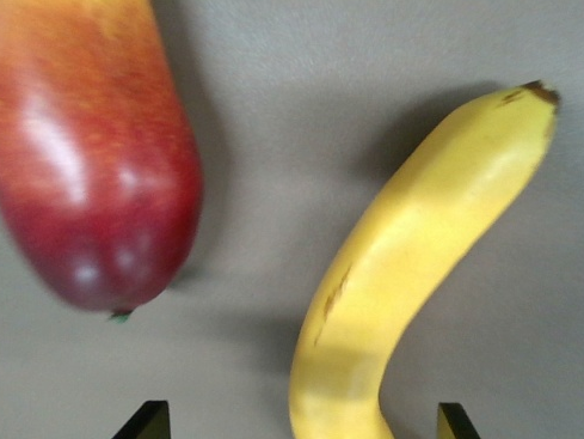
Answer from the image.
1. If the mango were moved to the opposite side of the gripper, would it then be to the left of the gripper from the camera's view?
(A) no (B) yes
A
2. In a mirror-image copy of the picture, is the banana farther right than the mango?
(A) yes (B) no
B
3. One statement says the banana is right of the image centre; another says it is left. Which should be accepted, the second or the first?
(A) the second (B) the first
B
